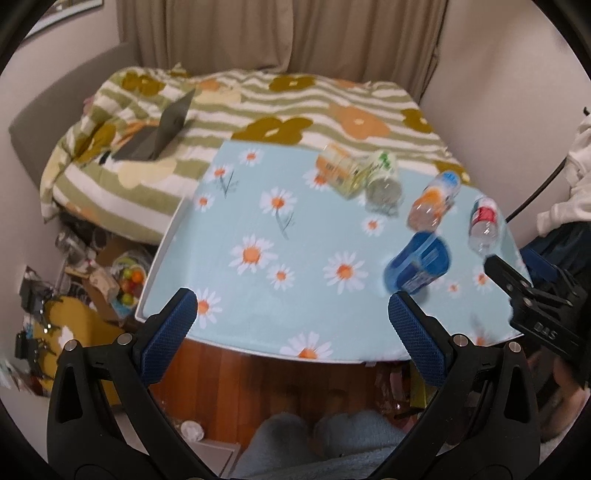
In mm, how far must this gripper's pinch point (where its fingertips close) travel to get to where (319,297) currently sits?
171

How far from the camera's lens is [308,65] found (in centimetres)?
125.8

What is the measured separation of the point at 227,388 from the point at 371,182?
942 millimetres

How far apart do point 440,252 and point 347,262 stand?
5.26 inches

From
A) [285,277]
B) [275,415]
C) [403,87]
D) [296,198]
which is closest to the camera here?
[285,277]

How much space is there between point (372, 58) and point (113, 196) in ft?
5.588

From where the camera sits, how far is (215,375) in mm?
775

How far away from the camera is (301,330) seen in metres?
0.260

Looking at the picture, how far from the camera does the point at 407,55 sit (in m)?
1.089

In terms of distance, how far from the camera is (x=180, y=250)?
294mm

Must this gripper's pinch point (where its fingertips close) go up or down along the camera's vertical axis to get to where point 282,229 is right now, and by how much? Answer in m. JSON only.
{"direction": "up", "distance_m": 0.031}

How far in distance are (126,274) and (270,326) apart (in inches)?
33.71

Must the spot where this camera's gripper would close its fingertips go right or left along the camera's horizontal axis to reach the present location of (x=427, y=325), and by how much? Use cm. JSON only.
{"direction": "right", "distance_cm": 5.6}

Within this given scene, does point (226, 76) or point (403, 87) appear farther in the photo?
point (403, 87)

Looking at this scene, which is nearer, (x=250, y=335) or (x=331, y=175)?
(x=250, y=335)

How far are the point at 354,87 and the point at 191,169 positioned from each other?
43.21 inches

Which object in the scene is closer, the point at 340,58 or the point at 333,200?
the point at 333,200

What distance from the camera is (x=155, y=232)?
0.669 m

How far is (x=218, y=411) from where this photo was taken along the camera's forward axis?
0.680 metres

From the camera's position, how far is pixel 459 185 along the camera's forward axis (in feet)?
1.255

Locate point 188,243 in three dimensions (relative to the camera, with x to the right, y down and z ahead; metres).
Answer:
(-0.154, 0.025, 0.308)

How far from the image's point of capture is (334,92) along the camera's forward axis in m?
1.030

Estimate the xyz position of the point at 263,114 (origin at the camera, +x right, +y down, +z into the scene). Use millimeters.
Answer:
(-133, -487, 901)

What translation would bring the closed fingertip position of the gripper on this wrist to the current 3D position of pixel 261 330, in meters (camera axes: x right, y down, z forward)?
(-0.039, 0.092, 0.124)

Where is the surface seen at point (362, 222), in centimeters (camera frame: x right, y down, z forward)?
(11.3, -0.7, 36.7)

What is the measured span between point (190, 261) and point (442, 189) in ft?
1.458

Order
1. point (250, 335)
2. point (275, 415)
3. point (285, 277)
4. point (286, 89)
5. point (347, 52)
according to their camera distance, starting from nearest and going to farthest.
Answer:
point (250, 335) → point (285, 277) → point (275, 415) → point (286, 89) → point (347, 52)
